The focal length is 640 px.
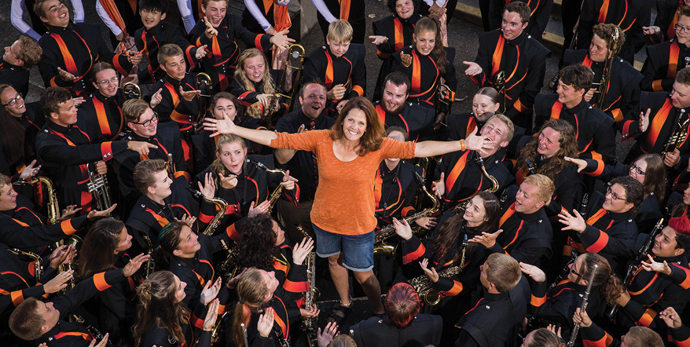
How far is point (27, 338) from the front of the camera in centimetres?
461

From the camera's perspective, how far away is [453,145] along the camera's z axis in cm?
487

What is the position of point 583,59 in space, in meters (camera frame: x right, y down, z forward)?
(2.79, -1.34, 7.52)

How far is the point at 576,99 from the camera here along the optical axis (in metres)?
6.71

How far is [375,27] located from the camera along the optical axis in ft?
27.2

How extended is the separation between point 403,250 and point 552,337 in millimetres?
1593

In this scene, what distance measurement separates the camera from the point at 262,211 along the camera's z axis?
6.05 meters

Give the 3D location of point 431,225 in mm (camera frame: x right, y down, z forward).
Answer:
(840, 510, 6270)

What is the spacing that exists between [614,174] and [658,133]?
83cm

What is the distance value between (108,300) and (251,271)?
1392mm

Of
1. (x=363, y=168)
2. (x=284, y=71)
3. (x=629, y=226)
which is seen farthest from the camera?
(x=284, y=71)

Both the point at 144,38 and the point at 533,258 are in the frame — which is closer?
the point at 533,258

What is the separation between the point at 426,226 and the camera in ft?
20.5

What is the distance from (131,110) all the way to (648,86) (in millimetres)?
5901

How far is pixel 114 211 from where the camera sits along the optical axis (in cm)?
673

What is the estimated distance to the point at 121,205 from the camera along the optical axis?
6.77 m

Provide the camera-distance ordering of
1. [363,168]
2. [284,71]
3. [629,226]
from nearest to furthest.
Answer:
[363,168] < [629,226] < [284,71]

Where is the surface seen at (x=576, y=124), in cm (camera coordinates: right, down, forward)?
(243, -51, 673)

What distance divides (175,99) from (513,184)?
12.4 feet

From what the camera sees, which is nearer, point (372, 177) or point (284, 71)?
point (372, 177)

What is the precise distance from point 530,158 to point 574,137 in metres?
0.46

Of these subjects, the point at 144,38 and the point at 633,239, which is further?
the point at 144,38

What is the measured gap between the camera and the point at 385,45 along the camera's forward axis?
325 inches
